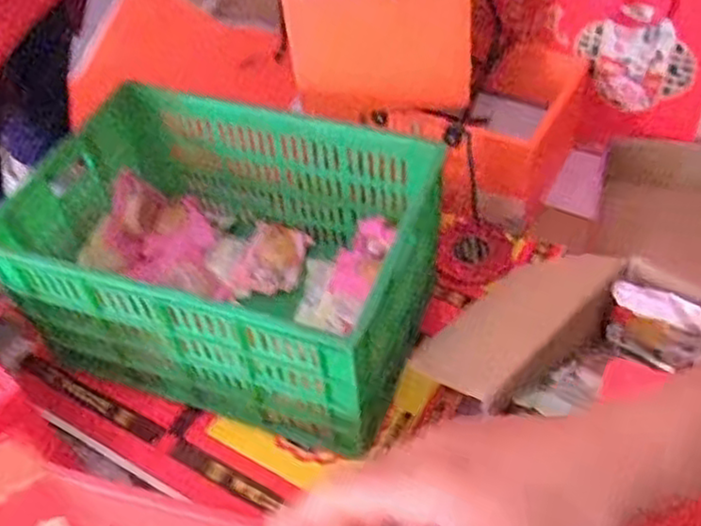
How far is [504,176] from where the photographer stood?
107.3 cm

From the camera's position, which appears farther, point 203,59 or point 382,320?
point 203,59

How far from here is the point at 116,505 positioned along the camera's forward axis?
2.350 ft

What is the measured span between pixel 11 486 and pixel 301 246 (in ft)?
2.597

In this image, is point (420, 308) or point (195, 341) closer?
point (195, 341)

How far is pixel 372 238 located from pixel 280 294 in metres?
0.169

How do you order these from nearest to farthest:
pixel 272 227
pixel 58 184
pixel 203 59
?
pixel 58 184 < pixel 272 227 < pixel 203 59

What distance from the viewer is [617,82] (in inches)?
44.64

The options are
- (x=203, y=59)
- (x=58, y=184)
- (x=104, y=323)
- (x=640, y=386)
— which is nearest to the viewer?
(x=640, y=386)

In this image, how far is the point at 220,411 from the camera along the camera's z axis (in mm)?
949

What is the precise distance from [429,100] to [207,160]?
13.69 inches

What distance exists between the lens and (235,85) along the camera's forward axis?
1635 mm

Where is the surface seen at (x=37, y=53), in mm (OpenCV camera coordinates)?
(-473, -317, 1091)

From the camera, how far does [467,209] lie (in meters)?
1.137

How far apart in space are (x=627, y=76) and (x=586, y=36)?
99 mm

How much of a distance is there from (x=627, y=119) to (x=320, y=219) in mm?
542

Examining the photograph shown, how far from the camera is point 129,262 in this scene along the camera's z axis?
1.022 m

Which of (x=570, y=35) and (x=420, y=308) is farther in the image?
(x=570, y=35)

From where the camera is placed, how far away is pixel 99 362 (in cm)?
97.1

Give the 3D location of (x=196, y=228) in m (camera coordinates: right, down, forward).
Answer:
(-0.238, -0.053, 1.108)

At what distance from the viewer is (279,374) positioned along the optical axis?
811 mm

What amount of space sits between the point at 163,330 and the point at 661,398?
58.1 centimetres

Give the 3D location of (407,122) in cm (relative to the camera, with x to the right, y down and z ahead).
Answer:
(8.7, -21.4, 107.8)
